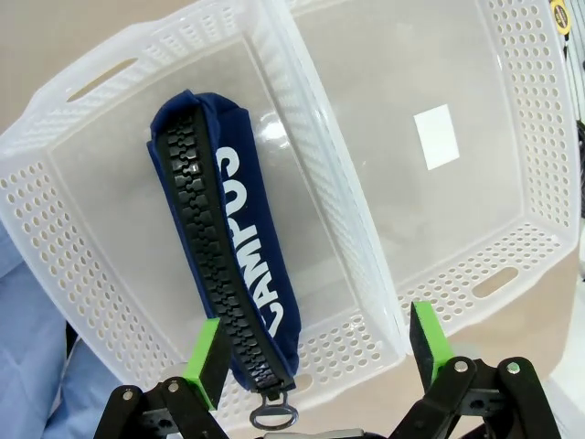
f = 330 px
<question>Tell me the distance from the viewpoint to the pouch located at column 228, row 256.
A. 5 cm
B. 9 cm
C. 18 cm</question>
<answer>C</answer>
<question>what is distance of the point at column 391, row 153 to the camera
A. 26 cm
B. 50 cm</question>
<answer>A</answer>
<question>Given the point at column 498, row 369 and the point at column 185, row 302, return the one farther from the camera.
A. the point at column 185, row 302
B. the point at column 498, row 369</question>
<answer>A</answer>
<question>From the camera's point of view, is the point at column 154, row 41 more than 37 cm away?
A. Yes
B. No</question>
<answer>B</answer>
<question>How far into the scene is the point at column 215, row 177, counting from the camera?
A. 9 cm
B. 52 cm
C. 16 cm
D. 29 cm</question>
<answer>C</answer>
<question>is the point at column 131, row 388 more distant from the lens than the point at column 366, row 369
A. Yes
B. No</question>
<answer>B</answer>
<question>I need the actual distance from the point at column 391, row 153 to the pouch located at column 228, row 256, not the on-screen one.
A. 11 cm
B. 16 cm</question>
<answer>B</answer>
